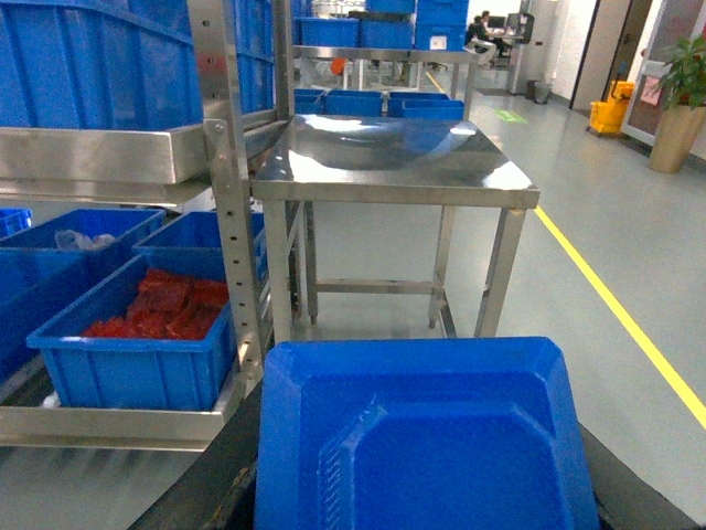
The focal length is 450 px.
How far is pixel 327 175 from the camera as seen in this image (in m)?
0.890

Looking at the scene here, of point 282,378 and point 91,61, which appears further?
point 91,61

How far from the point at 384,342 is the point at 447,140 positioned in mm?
1183

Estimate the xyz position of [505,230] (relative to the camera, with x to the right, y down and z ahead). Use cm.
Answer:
(29.0, -9.1, 90.6)

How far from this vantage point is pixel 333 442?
0.201 feet

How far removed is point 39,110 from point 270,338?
0.674 m

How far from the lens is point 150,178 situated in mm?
621

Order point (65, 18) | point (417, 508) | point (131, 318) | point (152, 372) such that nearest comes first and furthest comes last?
point (417, 508)
point (65, 18)
point (152, 372)
point (131, 318)

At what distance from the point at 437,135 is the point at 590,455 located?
123.7cm

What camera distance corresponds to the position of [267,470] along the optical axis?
0.205 feet

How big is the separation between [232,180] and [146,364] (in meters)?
0.410

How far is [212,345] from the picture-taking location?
0.866m

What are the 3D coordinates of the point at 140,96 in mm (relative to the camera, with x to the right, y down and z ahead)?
(-348, -280, 696)

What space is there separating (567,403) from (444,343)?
0.84 inches

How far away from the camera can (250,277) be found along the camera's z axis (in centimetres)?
87.9

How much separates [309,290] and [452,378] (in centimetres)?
163.1

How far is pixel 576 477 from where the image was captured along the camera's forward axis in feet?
0.201

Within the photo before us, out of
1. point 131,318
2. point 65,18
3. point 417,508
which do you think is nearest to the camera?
point 417,508

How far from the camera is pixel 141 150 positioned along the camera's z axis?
0.607 m

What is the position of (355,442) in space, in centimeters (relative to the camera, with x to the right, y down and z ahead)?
(-0.1, 2.3, 6.0)

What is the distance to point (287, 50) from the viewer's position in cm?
124.4

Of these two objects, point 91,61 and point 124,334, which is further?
point 124,334

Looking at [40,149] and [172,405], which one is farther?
[172,405]
